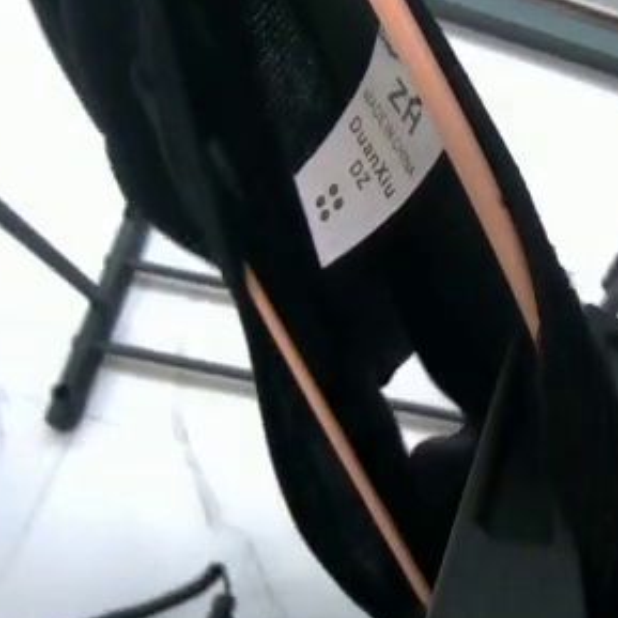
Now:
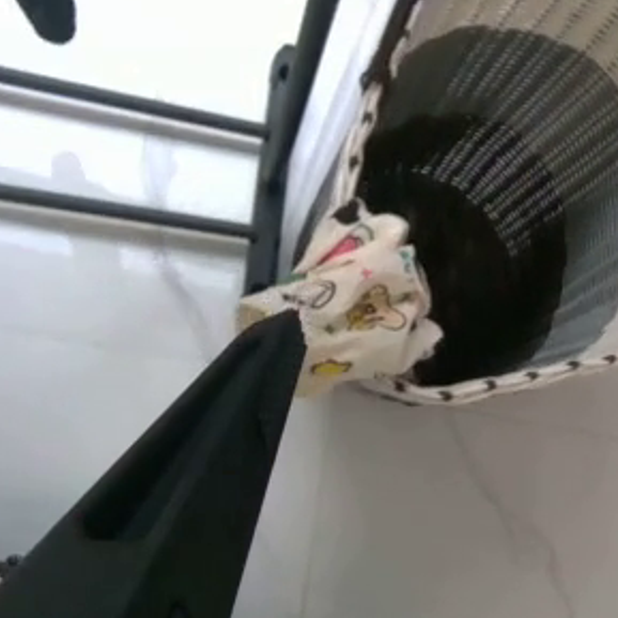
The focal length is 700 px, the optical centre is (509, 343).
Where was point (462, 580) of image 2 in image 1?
out of view
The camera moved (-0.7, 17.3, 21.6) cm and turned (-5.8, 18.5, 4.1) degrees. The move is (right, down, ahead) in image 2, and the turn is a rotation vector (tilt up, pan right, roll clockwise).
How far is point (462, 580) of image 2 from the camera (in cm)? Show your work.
Same point in image 1: out of view, so can't triangulate
Depth ~ 89.4 cm
